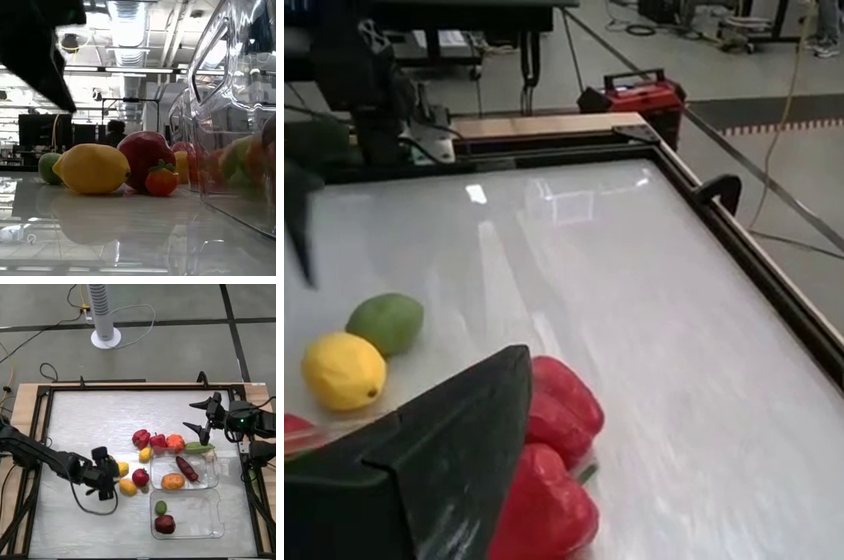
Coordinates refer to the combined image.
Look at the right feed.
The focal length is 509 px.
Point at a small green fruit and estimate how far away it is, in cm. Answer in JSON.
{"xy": [387, 324], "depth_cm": 41.7}
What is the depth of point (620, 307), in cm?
52.5
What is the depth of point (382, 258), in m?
0.545
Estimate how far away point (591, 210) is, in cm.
67.0
